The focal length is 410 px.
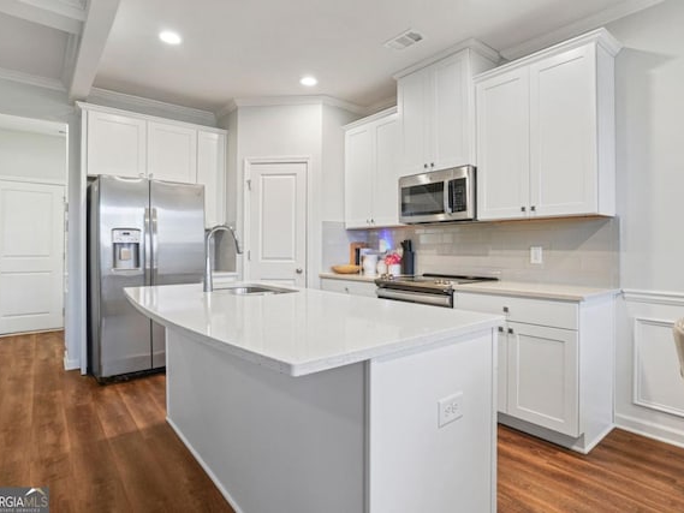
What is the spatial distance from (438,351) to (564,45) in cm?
226

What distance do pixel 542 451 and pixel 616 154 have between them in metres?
1.88

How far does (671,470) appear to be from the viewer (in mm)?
2020

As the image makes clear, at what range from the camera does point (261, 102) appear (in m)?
4.20

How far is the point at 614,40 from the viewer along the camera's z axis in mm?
2469

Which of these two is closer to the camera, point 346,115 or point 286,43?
point 286,43

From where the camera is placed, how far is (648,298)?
2.40 meters

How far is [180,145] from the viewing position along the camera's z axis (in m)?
4.19

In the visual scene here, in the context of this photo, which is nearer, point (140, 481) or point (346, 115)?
point (140, 481)

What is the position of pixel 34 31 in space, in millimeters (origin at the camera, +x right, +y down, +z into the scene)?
(-2203, -1613, 3021)

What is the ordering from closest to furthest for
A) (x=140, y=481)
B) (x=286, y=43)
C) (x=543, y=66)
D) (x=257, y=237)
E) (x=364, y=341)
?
(x=364, y=341) → (x=140, y=481) → (x=543, y=66) → (x=286, y=43) → (x=257, y=237)

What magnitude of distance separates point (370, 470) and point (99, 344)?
3.32m

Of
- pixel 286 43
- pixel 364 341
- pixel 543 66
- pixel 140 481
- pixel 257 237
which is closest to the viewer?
pixel 364 341

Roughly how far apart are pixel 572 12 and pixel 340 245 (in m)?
2.69

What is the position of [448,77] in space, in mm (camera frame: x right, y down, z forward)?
(828, -1380, 3123)

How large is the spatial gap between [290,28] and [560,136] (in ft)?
6.42

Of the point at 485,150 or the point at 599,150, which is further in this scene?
the point at 485,150

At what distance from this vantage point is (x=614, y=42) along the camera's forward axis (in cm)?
248

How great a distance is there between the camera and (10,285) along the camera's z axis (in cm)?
537

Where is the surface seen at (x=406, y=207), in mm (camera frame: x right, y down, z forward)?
(558, -421, 3472)

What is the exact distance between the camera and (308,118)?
4152 mm

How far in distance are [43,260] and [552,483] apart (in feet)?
20.5

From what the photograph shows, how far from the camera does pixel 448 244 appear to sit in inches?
139
